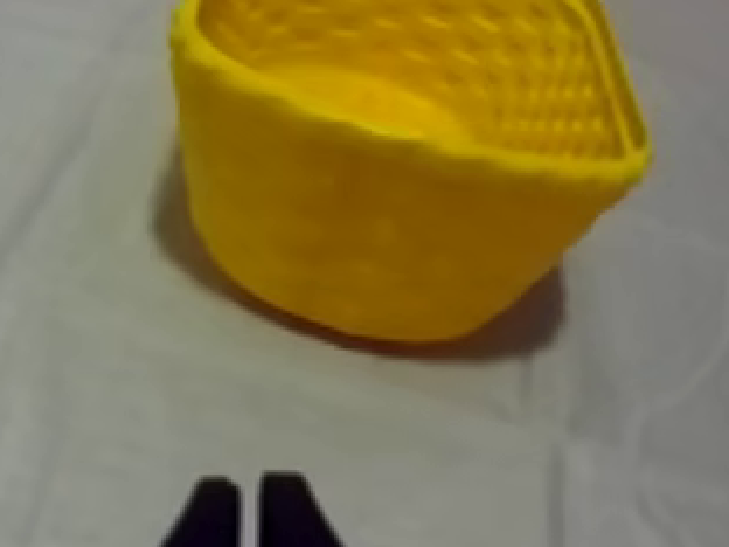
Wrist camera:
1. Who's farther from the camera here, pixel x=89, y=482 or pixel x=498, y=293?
Pixel x=498, y=293.
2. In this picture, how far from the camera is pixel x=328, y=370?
0.347 metres.
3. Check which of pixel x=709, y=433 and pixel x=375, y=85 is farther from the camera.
Pixel x=375, y=85.
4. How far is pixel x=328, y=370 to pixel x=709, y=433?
0.176 metres.
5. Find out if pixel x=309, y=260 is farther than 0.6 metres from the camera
No.
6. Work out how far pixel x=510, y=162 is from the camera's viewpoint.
0.286 metres.
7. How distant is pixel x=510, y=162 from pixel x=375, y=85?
0.219 metres.
